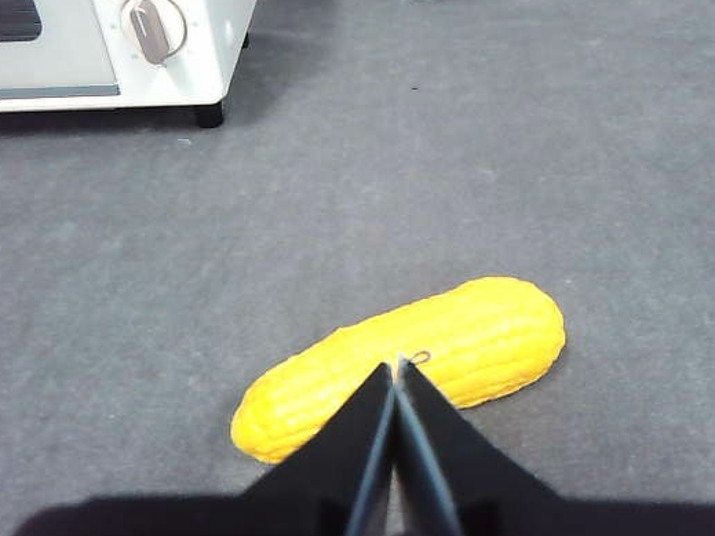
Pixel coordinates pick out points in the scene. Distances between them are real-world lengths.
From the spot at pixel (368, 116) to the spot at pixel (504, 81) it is 12.0 cm.
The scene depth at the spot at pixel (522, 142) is 41.0 cm.
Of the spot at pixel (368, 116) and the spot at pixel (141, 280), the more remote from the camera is the spot at pixel (368, 116).
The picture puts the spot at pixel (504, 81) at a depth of 48.0 cm.
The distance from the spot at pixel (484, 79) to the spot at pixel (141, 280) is 30.9 cm.
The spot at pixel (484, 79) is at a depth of 48.6 cm.
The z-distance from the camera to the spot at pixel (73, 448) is 24.7 cm.
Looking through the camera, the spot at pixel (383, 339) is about 23.1 cm away.
